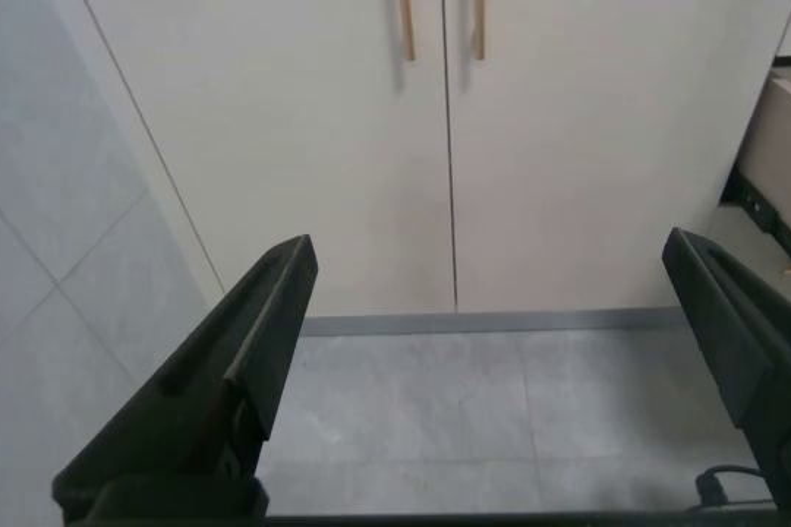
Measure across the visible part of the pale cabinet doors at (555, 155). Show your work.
Physical size ≈ 41.4 cm
Opposite edges: (451, 155), (734, 155)
Size in the image = 734 - 451 = 283 px
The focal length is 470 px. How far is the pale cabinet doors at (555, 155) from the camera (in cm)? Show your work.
Depth = focal length · physical size / size in the image = 470 · 41.4 / 283 = 68.8 cm
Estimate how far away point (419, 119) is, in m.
0.65
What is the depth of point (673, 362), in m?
0.93
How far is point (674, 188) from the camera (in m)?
0.72
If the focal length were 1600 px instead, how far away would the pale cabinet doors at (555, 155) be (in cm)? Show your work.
Depth = focal length · physical size / size in the image = 1600 · 41.4 / 283 = 234.1 cm
